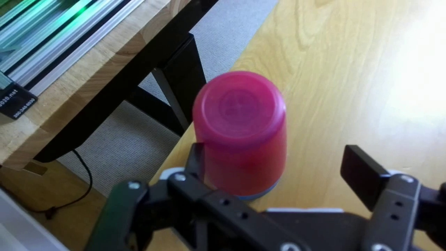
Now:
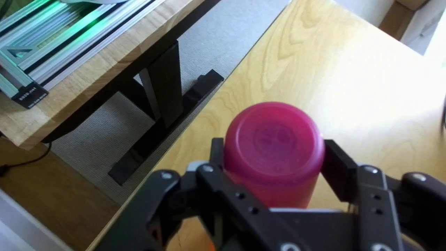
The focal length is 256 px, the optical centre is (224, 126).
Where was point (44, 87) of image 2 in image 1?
[30, 91]
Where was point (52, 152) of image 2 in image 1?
[94, 189]
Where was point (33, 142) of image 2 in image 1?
[22, 159]
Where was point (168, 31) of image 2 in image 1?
[176, 15]
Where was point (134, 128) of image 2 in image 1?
hidden
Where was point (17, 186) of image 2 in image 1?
[63, 228]
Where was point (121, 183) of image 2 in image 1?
hidden
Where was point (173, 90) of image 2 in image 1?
hidden
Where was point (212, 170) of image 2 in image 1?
on the gripper
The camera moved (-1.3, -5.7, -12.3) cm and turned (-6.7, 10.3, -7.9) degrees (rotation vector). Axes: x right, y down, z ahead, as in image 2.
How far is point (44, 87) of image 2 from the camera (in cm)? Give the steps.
Same point in image 1: (30, 91)
Lens distortion: small
With the camera's turn undone = (30, 91) rotated by (6.7, -10.3, 7.9) degrees = (-53, 15)
Disparity in x = -53 - 44 = -97 px
Pixels from centre = -53 - 224 = -277 px
Depth = (focal length · move right - pixels from centre · move ahead) / disparity = (256 · (-1.3) - (-277) · (-12.3)) / (-97) = (-332.8 - 3407.1) / (-97) = -3739.9 / (-97) = 38.6 cm
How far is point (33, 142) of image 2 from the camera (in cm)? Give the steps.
Same point in image 1: (22, 159)
Lens distortion: small
With the camera's turn undone = (22, 159) rotated by (6.7, -10.3, 7.9) degrees = (-67, 95)
Disparity in x = -67 - 33 = -100 px
Pixels from centre = -67 - 224 = -291 px
Depth = (focal length · move right - pixels from centre · move ahead) / disparity = (256 · (-1.3) - (-291) · (-12.3)) / (-100) = (-332.8 - 3579.3) / (-100) = -3912.1 / (-100) = 39.1 cm
